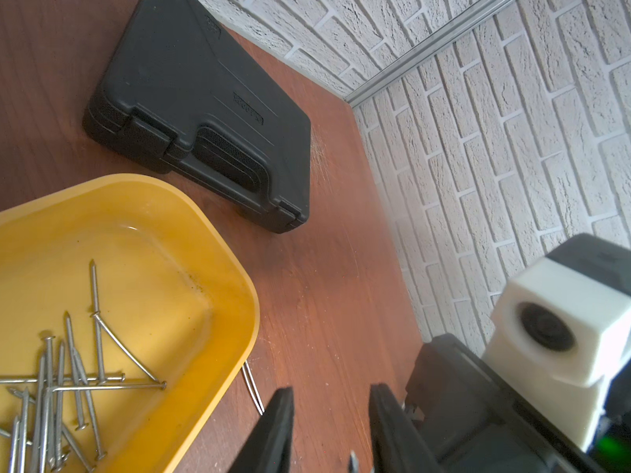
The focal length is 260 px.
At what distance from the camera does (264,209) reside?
1.081 feet

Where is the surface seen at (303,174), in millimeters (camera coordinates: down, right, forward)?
(-79, -15, 373)

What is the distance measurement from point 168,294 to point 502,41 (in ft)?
2.652

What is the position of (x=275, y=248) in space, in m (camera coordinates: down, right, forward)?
(0.017, -0.057, 0.386)

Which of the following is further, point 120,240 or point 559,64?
point 559,64

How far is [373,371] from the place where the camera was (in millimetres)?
492

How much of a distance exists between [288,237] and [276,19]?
1.272 ft

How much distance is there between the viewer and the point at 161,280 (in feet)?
0.845

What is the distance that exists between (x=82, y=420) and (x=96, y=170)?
18.4cm

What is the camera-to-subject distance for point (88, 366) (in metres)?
0.204

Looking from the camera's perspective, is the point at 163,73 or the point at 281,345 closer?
the point at 163,73

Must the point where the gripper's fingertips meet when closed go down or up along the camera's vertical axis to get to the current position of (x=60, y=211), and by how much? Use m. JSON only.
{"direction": "up", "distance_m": 0.067}

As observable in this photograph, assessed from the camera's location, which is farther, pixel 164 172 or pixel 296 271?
pixel 296 271

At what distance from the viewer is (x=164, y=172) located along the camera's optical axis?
0.279 meters

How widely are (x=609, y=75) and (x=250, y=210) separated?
2.417 ft

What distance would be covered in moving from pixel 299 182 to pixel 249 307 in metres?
0.175

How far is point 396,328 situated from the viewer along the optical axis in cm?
61.8

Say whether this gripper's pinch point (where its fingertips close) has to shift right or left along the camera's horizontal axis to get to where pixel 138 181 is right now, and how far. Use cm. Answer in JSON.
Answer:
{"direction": "left", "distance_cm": 13.6}

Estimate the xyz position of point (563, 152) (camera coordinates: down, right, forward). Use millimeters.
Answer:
(-172, 543, 545)

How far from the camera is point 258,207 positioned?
0.327m

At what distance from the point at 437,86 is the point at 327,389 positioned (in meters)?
0.713

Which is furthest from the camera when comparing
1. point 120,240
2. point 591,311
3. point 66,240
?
point 120,240

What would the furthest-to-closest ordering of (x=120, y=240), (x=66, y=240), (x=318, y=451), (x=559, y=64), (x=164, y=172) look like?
(x=559, y=64) > (x=318, y=451) > (x=164, y=172) > (x=120, y=240) > (x=66, y=240)

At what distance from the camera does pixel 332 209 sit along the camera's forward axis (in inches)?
21.17

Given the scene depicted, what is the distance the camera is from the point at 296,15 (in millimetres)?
511

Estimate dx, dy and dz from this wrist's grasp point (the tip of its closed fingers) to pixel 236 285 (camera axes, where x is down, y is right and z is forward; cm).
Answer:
(-0.8, -8.2, 16.6)

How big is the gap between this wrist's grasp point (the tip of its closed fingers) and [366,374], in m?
0.426
